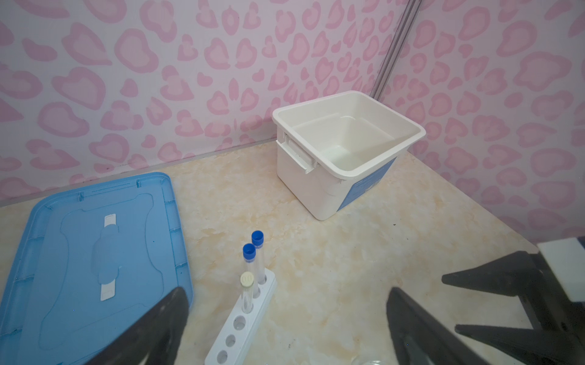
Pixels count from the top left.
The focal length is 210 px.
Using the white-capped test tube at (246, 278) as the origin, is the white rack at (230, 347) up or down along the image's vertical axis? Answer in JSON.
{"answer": "down"}

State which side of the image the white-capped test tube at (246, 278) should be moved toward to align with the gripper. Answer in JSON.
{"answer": "right"}

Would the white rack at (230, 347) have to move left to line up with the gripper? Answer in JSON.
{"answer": false}

